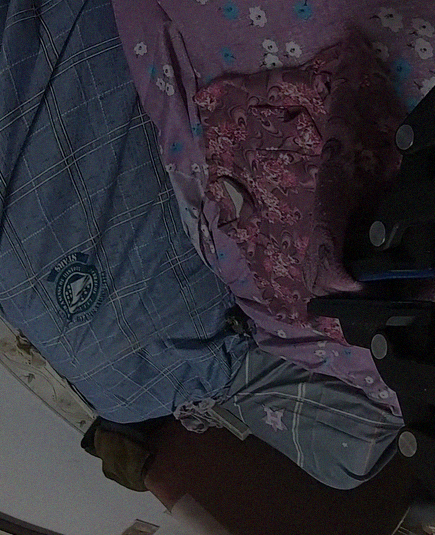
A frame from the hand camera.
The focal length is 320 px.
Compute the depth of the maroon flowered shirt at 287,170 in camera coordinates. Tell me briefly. Looks like 14.7 inches.
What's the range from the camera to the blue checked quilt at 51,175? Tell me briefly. Close to 17.9 inches.
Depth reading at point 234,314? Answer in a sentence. Its depth is about 29.7 inches.
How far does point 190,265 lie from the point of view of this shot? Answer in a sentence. It's about 25.8 inches away.
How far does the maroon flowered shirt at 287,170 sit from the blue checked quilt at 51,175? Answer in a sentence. They're about 14.5 inches apart.
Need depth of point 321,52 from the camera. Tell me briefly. 10.2 inches.
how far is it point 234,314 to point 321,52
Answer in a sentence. I'd say 23.8 inches.
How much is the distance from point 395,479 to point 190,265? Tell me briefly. Just about 31.9 inches.
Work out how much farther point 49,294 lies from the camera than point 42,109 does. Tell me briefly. Roughly 5.9 inches.
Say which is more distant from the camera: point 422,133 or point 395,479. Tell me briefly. Point 395,479, I'd say.
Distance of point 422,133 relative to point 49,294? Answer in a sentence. My estimate is 24.5 inches.
